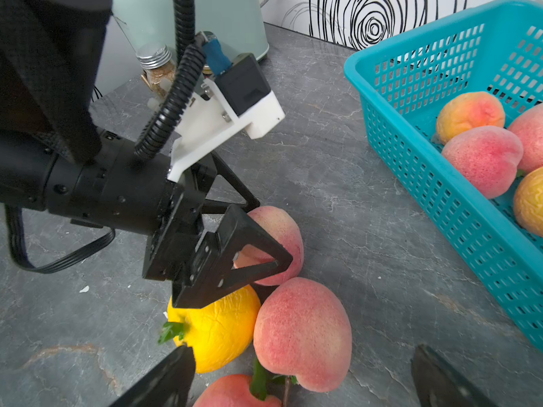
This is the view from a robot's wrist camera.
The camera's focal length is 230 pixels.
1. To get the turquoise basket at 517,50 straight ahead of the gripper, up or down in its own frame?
up
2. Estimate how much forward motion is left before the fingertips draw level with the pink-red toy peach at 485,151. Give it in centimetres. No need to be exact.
~15 centimetres
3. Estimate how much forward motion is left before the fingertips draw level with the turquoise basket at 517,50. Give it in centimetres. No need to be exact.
~29 centimetres
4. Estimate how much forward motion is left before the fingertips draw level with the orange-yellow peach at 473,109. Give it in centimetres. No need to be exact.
~21 centimetres
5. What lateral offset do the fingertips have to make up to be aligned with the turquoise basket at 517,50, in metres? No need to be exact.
right by 0.28 metres
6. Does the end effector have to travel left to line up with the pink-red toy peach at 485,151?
no
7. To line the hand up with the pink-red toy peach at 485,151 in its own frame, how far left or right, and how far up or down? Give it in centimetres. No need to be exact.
right by 17 centimetres, up by 3 centimetres
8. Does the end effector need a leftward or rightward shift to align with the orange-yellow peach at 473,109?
right
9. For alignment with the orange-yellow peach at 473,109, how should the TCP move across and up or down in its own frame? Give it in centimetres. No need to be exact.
right by 19 centimetres, up by 6 centimetres
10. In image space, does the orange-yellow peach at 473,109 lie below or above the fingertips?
above
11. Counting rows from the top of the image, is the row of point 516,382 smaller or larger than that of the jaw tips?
larger
